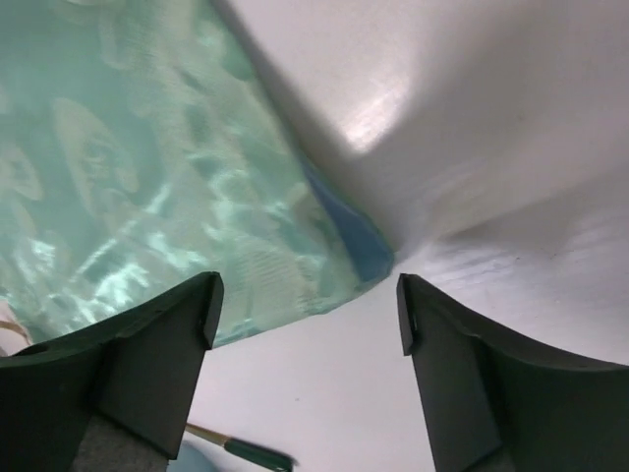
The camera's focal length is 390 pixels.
My fingers vs the dark green handle near 241,449: how far apart, left to right?
A: right 68 millimeters
B: left 68 millimeters
Answer:
B
If I'm looking through this camera, how far away is the dark green handle near 241,449?
A: 661 millimeters
B: 345 millimeters
Answer:
B
